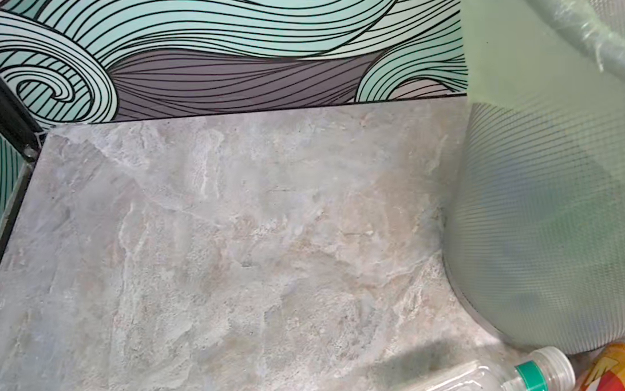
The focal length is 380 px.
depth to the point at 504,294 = 11.8 inches.
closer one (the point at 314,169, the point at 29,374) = The point at 29,374.
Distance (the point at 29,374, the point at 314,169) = 13.0 inches.
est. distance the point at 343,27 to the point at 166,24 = 8.1 inches.
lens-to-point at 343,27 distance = 20.4 inches.
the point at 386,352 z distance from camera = 13.7 inches.
